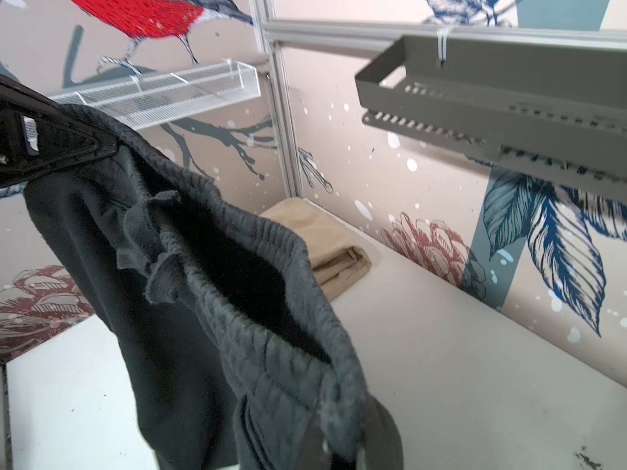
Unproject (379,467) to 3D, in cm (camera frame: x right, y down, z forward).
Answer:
(1.5, 4.7, 6.4)

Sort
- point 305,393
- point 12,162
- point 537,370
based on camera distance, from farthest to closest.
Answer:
point 537,370 > point 12,162 > point 305,393

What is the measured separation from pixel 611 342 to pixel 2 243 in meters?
1.039

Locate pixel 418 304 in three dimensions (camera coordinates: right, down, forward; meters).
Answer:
(0.211, 0.130, 0.578)

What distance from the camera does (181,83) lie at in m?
0.630

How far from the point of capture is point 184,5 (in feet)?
2.041

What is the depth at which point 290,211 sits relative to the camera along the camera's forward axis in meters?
0.805

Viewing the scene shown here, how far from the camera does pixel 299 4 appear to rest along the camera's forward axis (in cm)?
63.0

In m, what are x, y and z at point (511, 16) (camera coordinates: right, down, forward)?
(0.258, -0.265, 0.366)

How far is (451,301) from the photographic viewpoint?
1.873ft

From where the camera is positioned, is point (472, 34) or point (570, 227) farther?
point (570, 227)

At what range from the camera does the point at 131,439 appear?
47.4 centimetres

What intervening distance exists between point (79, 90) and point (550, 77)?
2.390 feet

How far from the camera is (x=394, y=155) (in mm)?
614

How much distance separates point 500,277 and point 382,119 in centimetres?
36.1

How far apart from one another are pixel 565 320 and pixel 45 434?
840 millimetres

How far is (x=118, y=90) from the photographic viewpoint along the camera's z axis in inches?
23.17

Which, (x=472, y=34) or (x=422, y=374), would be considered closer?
(x=472, y=34)

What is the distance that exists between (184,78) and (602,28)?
0.672m

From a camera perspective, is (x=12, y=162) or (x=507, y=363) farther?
(x=507, y=363)

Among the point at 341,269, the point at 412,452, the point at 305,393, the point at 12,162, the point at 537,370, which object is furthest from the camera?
the point at 341,269

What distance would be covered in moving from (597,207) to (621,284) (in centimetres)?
11.4

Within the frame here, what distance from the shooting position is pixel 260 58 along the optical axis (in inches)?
28.71
